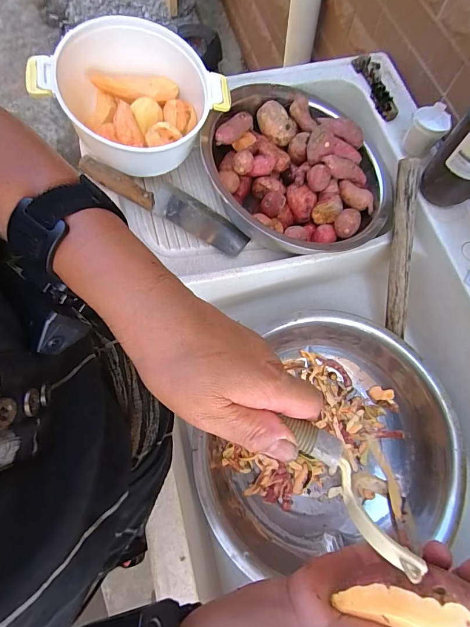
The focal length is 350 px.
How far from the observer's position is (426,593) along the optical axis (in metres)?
0.185

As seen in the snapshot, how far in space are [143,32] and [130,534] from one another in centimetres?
65.1

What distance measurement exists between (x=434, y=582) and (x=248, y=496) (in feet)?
1.485

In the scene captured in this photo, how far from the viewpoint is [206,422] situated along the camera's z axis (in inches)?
7.24

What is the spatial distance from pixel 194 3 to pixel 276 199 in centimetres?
191.9

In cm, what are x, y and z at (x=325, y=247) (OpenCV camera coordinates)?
(13.8, -10.1, 52.0)

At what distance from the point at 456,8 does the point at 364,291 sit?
0.469 meters

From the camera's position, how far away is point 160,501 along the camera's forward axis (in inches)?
16.82

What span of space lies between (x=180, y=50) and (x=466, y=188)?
19.10 inches

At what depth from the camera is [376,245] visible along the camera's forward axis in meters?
0.612

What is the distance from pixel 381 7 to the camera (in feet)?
2.116

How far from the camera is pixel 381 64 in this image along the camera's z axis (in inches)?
25.56

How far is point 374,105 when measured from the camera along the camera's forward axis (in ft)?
2.031

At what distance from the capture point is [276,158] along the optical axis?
606mm

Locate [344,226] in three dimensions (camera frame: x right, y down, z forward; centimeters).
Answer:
(18.5, -14.6, 57.2)

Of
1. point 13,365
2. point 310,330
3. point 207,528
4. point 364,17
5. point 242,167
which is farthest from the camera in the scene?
point 364,17

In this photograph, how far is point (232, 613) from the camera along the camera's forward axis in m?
0.217

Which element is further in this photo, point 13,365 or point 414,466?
point 414,466

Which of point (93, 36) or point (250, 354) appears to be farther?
point (93, 36)

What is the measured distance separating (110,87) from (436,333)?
0.686m

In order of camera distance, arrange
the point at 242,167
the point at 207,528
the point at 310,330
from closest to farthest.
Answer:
the point at 207,528 → the point at 242,167 → the point at 310,330

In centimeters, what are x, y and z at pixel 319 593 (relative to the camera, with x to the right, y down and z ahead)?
(4.8, 15.7, 20.3)
